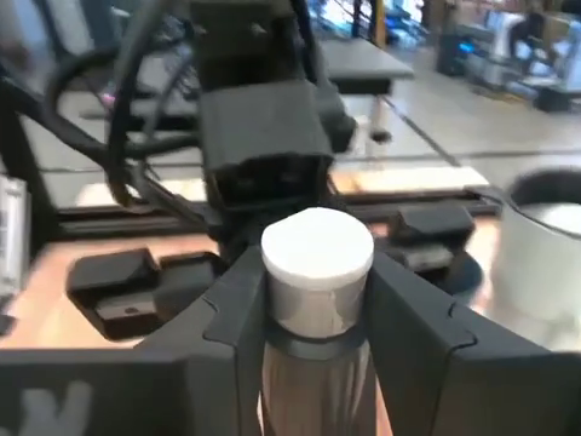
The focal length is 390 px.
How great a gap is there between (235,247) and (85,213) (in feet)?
1.691

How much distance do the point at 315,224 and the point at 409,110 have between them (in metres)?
3.945

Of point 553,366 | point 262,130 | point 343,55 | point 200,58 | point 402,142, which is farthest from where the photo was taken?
point 402,142

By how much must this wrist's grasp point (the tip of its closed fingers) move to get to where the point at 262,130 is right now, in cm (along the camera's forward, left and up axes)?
(4.0, 2.0, 5.2)

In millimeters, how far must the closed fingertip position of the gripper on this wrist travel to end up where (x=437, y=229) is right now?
84

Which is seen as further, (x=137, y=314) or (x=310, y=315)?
(x=137, y=314)

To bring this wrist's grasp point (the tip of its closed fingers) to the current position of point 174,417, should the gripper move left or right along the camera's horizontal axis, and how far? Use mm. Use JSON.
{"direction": "left", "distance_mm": 20}

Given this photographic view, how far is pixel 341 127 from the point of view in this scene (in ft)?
0.538

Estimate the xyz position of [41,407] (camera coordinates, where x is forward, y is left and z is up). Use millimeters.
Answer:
(36, 23, -18)

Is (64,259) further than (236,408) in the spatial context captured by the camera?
Yes

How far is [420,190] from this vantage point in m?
0.693

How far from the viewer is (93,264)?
16.3 cm

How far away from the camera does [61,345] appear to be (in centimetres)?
42.1

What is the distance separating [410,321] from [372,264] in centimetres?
2.4

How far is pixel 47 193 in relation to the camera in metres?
0.547

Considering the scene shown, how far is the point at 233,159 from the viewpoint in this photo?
147 millimetres

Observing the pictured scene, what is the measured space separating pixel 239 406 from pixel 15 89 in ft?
1.758

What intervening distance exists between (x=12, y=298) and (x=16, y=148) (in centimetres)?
19.0

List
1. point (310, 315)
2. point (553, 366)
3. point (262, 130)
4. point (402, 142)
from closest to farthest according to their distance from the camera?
point (553, 366) → point (310, 315) → point (262, 130) → point (402, 142)

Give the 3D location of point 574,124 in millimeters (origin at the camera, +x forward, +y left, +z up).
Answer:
(3455, -2495, 825)

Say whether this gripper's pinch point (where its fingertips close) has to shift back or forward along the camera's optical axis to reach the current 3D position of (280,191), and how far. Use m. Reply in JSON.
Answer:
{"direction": "forward", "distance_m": 0.064}

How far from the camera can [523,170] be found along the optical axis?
272.6 centimetres

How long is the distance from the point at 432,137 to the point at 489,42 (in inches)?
72.37

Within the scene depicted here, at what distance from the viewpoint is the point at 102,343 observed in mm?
423

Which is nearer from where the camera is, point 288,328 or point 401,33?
point 288,328

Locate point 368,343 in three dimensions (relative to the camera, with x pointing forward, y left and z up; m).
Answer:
(0.098, -0.020, -0.031)

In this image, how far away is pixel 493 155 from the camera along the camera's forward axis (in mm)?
2916
